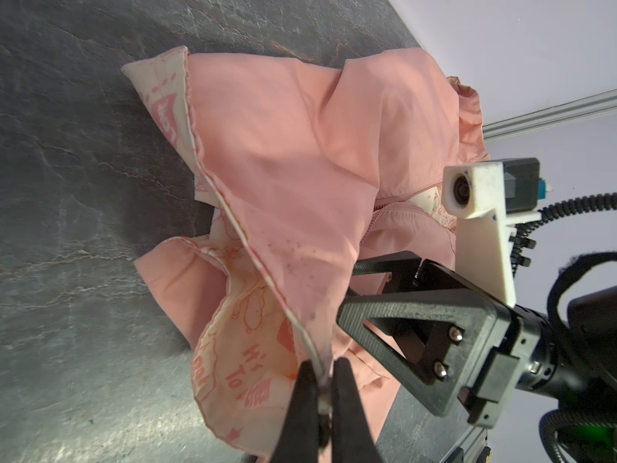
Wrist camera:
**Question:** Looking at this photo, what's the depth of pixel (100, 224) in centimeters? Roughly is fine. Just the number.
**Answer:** 16

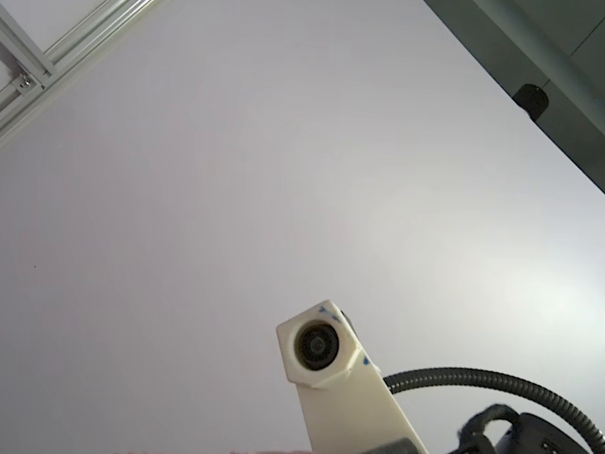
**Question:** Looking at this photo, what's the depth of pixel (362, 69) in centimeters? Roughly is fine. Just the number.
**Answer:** 79

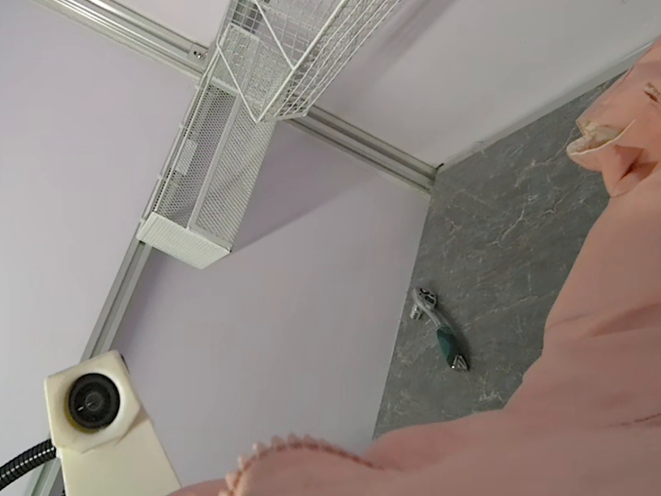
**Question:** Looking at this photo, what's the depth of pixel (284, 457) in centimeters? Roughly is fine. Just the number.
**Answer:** 10

